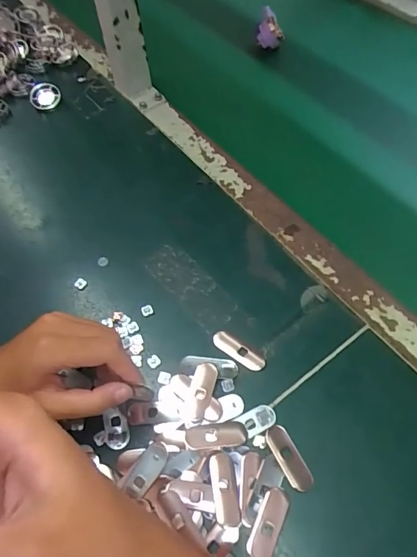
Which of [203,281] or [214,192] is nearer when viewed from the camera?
[203,281]

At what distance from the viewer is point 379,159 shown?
1.796 ft

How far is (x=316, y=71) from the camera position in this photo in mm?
574

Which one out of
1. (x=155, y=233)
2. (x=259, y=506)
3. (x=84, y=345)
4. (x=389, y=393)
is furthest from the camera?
(x=155, y=233)

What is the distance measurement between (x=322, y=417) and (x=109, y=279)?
23.6cm

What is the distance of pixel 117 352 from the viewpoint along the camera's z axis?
289mm

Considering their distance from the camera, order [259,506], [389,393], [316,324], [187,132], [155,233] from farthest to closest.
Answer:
[187,132]
[155,233]
[316,324]
[389,393]
[259,506]

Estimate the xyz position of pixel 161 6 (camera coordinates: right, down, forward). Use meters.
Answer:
(-0.075, -0.439, 0.684)

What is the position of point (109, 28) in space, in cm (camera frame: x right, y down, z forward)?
(-11.4, -28.8, 48.8)

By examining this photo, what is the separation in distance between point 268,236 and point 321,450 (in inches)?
8.23

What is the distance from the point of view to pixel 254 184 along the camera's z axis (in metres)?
0.48

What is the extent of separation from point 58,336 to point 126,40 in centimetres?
38.8

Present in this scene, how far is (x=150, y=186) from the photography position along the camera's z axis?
49.3 cm

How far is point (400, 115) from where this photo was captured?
54.6 centimetres

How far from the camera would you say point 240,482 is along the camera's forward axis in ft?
1.05

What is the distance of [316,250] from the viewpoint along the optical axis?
16.86 inches

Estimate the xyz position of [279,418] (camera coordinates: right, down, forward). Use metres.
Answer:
(0.058, 0.114, 0.345)

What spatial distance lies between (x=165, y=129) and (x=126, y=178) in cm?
8.4

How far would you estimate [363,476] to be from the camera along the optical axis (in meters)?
0.32

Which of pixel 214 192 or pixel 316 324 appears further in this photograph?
pixel 214 192

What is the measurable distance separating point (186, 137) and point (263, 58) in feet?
0.70

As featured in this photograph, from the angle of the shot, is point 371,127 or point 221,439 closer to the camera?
point 221,439

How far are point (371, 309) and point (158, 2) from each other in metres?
0.60
